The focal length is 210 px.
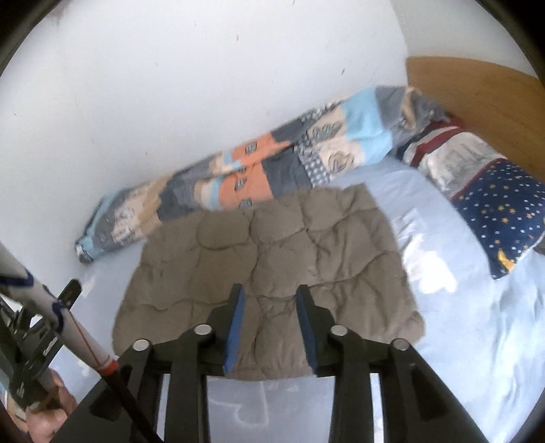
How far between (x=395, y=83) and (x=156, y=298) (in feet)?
4.449

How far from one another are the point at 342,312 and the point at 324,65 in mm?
1073

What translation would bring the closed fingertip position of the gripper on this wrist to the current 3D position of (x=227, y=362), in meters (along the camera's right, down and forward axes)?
(-0.016, 0.009, -0.064)

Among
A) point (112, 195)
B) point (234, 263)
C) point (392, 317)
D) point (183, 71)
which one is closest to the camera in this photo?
point (392, 317)

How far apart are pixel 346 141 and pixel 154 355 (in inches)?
25.92

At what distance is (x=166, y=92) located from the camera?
2.653ft

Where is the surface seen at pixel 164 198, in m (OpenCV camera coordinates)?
(-0.387, -0.138, 0.698)

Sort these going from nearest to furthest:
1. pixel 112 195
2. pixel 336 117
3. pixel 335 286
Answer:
1. pixel 335 286
2. pixel 336 117
3. pixel 112 195

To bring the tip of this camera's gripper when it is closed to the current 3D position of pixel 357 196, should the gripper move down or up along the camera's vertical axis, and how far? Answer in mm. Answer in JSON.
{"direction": "up", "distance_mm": 105}

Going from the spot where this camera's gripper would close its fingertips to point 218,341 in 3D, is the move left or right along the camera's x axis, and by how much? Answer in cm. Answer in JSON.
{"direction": "left", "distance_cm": 2.1}

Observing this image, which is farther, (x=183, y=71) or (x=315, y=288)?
(x=183, y=71)

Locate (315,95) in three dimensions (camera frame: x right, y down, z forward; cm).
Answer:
(22.8, -69.6, 85.5)

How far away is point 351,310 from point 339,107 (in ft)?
2.145

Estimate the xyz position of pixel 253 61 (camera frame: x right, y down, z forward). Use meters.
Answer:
(-0.073, -0.828, 0.743)

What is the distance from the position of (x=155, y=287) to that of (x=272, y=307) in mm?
215

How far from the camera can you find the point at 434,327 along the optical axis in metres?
0.219

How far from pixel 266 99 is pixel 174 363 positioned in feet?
3.560

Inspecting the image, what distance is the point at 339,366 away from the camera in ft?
0.198

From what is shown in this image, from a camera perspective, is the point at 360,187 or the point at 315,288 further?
the point at 360,187

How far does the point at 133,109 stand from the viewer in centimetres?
83.8

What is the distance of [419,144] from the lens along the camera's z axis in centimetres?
52.2

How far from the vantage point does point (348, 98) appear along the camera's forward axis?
572 mm

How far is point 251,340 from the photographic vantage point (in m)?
0.227

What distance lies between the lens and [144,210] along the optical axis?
0.716 m

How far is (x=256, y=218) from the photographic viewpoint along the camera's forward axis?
1.194 ft

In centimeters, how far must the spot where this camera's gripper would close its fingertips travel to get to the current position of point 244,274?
16.8

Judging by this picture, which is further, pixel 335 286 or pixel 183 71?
pixel 183 71
